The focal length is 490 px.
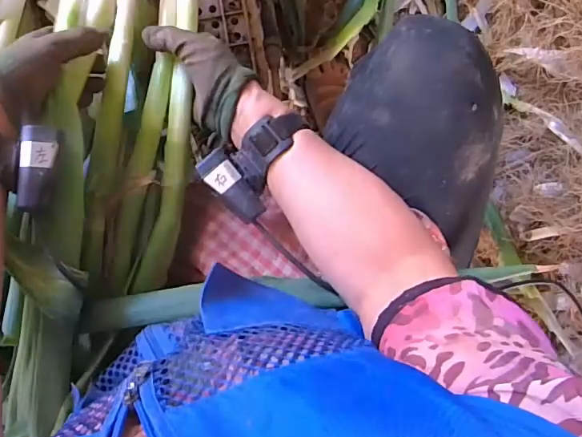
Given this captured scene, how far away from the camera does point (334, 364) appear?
0.264 meters

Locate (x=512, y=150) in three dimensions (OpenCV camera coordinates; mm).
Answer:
(372, -91, 752)

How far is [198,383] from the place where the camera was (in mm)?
265

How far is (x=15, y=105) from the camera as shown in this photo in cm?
35.1

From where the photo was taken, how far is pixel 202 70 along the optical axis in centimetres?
43.1

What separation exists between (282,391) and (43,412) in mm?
248

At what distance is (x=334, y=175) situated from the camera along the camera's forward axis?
395 millimetres

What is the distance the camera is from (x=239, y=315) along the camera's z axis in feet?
1.095

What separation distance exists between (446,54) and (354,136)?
0.349ft

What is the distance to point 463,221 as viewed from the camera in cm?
40.7

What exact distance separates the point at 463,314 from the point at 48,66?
1.219 ft

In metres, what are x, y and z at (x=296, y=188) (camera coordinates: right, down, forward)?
(0.004, -0.024, 0.402)

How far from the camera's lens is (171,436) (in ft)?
0.741

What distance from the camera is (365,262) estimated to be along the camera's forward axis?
0.368 m

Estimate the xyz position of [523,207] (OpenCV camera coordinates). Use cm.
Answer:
(37.3, -0.1, 72.0)
